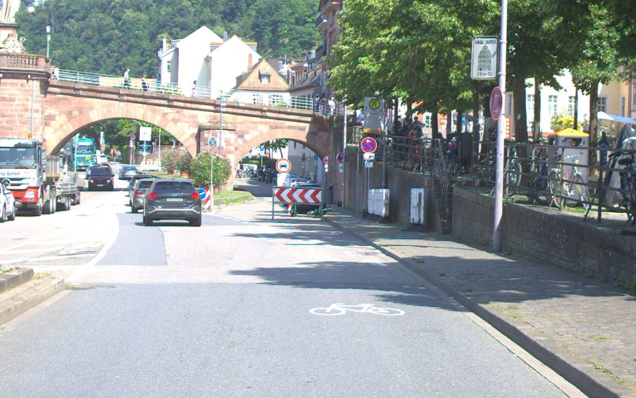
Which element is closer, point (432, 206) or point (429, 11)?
point (429, 11)

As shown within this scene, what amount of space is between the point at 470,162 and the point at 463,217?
130 inches

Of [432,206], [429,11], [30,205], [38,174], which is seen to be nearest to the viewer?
[429,11]

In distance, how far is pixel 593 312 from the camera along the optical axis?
46.3 ft

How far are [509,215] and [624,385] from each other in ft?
52.2

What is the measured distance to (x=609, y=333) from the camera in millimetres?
12301

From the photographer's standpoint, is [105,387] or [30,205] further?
[30,205]

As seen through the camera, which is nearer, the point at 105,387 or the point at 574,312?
the point at 105,387

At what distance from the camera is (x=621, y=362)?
33.9ft

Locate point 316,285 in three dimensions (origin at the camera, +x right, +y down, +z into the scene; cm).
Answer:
(-3, 115, 1880)

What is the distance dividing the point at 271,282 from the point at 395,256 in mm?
7475

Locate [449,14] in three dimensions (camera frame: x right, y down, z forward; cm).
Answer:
(274, -381, 2917)

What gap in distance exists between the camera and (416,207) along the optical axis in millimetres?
43589

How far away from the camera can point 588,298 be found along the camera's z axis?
15.9 meters

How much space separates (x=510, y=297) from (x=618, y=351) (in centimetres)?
519

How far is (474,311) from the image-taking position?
1558 cm

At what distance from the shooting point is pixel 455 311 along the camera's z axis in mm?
15438

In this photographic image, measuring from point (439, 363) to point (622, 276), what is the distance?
24.2 ft

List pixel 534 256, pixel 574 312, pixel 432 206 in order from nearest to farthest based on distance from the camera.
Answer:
pixel 574 312 < pixel 534 256 < pixel 432 206

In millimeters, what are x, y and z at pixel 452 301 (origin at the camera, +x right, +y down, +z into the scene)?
(1599, 1211, 16671)

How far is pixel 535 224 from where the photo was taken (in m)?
23.6

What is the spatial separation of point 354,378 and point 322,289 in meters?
7.85

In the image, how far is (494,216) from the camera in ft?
92.7
